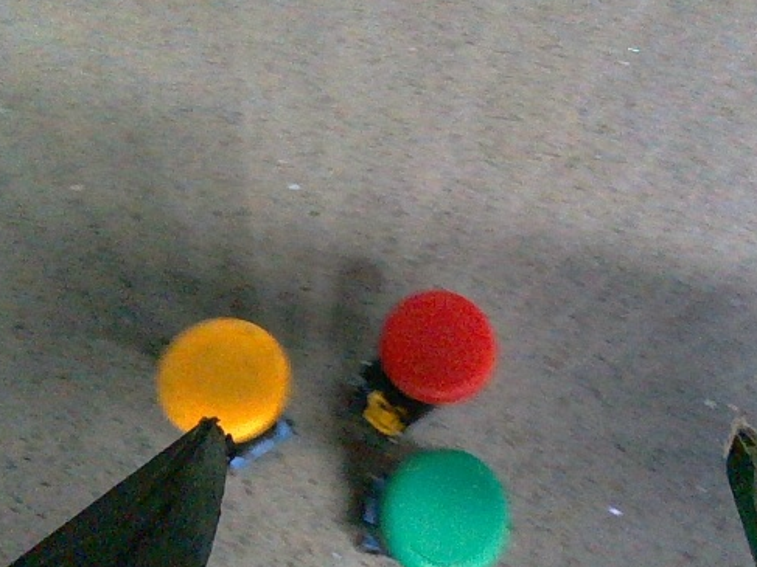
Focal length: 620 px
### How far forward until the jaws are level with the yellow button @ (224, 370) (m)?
0.068m

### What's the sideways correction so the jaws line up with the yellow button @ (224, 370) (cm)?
Left 6.4cm

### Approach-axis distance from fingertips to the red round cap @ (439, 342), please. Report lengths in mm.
82mm

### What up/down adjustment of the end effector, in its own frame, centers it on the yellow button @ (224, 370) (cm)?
Down 3.4cm

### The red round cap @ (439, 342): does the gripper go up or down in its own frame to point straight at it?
Down

